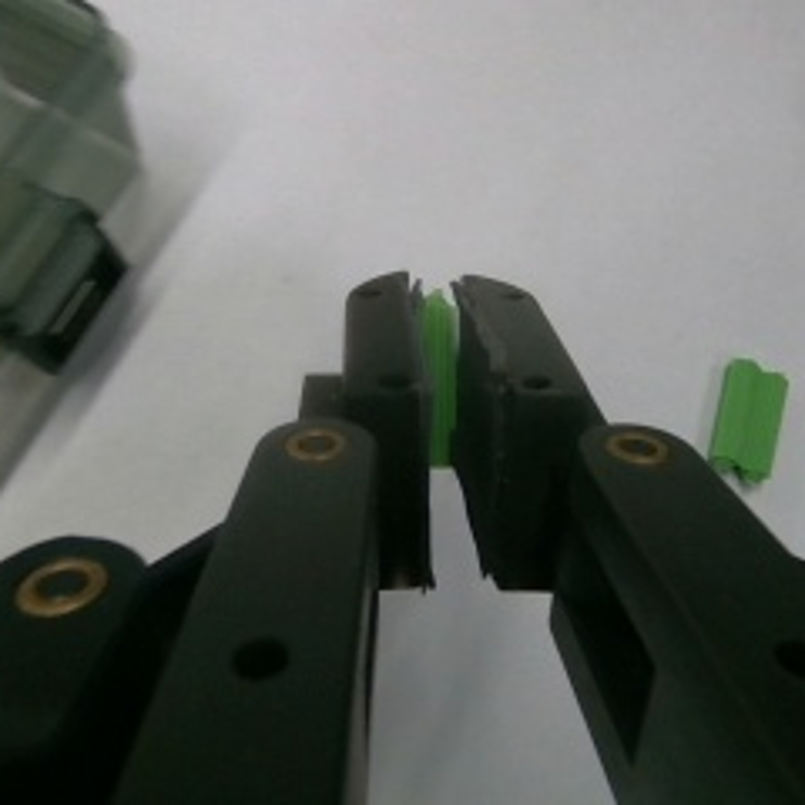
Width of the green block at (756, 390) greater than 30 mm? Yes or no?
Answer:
No
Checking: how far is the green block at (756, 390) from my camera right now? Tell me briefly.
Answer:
About 159 mm.
